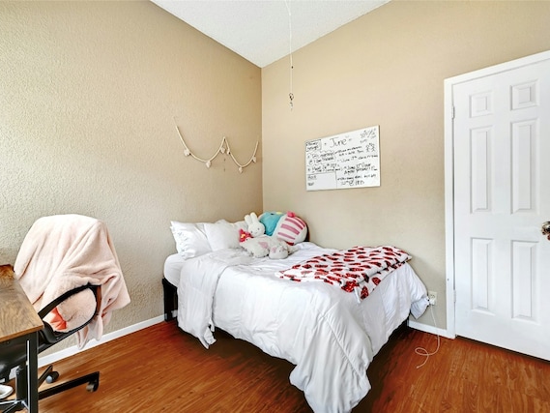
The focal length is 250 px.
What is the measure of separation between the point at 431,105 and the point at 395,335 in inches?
75.8

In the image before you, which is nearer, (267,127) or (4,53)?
(4,53)

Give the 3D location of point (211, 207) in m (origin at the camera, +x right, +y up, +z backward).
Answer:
(-0.69, -0.01, -2.83)

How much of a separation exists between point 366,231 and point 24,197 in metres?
2.64

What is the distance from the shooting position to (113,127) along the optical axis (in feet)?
7.06

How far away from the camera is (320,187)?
9.04 feet

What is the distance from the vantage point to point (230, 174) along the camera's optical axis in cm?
302

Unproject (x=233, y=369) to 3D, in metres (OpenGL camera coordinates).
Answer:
(-0.27, -1.09, -1.71)

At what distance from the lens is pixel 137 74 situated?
2.29m

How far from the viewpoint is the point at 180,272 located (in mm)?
2259

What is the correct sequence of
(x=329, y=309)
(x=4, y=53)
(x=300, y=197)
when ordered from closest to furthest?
(x=329, y=309), (x=4, y=53), (x=300, y=197)

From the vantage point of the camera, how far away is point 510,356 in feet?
5.59

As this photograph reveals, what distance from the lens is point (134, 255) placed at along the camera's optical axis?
2265 millimetres

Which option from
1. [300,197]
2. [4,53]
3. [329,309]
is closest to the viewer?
[329,309]

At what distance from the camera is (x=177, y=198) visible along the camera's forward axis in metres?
2.55

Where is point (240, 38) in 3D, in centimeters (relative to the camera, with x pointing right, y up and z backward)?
(-37, 183, -278)

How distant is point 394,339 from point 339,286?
107 cm

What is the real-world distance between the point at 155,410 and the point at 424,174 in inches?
95.9

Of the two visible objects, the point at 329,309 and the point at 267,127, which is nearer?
the point at 329,309

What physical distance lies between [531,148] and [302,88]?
2143mm

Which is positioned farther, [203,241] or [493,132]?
[203,241]

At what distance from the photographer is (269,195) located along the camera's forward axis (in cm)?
333

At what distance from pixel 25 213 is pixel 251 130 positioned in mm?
2264
